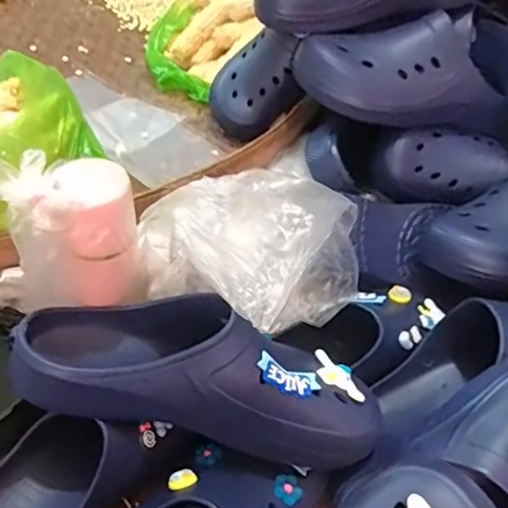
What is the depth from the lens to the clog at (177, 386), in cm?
44.0
